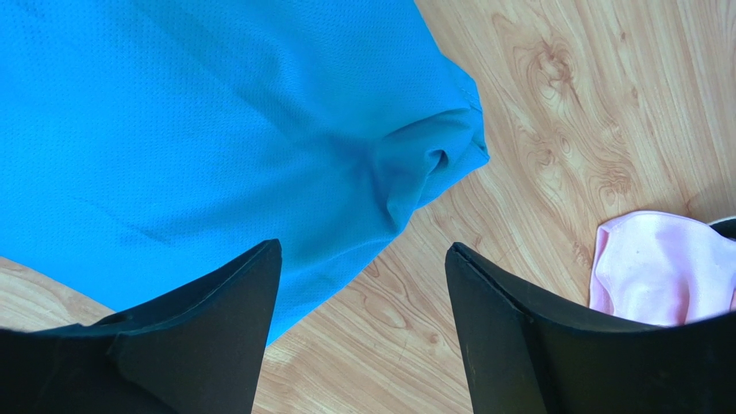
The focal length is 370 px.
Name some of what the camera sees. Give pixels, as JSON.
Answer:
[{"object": "teal cloth", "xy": [216, 129]}]

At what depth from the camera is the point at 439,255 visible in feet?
0.851

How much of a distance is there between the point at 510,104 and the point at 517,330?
0.193 metres

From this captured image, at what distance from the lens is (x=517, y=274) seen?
292mm

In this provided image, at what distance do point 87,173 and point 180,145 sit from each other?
4.3 cm

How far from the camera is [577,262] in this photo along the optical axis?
1.022 ft

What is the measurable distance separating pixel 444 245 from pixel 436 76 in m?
0.115

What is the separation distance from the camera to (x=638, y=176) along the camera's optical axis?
11.86 inches

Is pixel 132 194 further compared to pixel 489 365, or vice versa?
pixel 132 194

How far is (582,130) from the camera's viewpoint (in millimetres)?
265

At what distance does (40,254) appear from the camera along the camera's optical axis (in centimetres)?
17.5

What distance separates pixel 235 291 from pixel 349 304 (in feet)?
0.511

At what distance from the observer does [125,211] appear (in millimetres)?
184

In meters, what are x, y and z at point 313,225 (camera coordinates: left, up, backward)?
(0.029, -0.012, -0.217)

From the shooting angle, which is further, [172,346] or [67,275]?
[67,275]

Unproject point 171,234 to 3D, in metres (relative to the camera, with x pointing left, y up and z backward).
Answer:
(0.102, -0.015, -0.195)

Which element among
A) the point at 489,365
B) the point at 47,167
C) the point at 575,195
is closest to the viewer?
the point at 489,365

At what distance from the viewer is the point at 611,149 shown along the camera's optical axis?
28.1 centimetres
